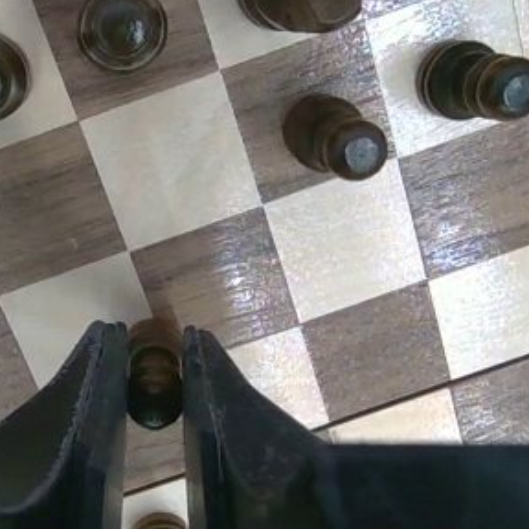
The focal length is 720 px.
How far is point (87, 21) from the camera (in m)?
0.107
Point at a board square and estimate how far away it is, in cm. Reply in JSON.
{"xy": [204, 272], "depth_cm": 15.9}
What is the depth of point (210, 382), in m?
0.110
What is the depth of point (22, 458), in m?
0.080
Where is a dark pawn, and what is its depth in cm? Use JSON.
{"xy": [155, 379], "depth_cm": 13.6}
